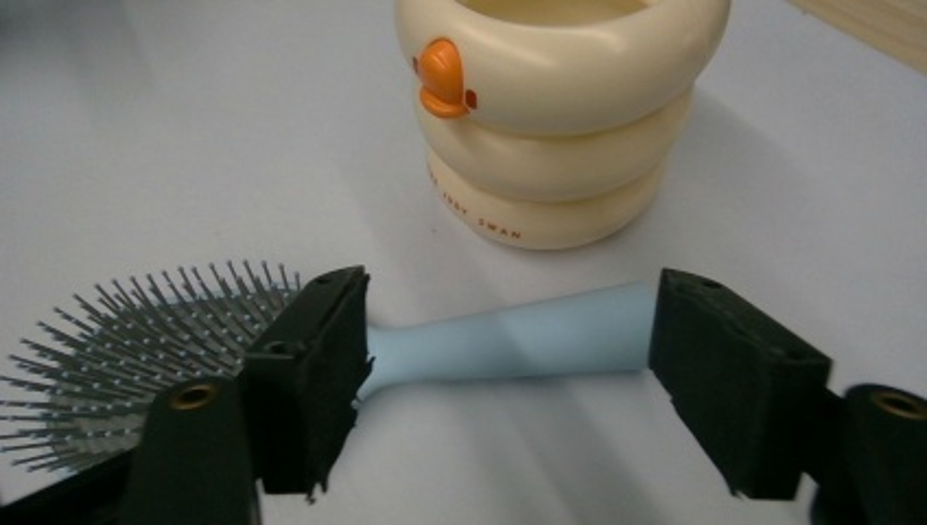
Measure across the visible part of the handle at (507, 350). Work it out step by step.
Actual size ≈ 2.4 cm
Opposite edges: (503, 309), (510, 377)
Apparent size = √((510 − 503)² + (377 − 309)²) = 68 px
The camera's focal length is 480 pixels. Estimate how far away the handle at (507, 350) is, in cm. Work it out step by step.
Depth = focal length × actual size / apparent size = 480 × 2.4 / 68 = 16.9 cm
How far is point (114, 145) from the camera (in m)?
0.260
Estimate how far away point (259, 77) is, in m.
0.278
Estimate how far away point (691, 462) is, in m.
0.160
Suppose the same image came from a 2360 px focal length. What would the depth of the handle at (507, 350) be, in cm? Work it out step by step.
Depth = focal length × actual size / apparent size = 2360 × 2.4 / 68 = 83.3 cm
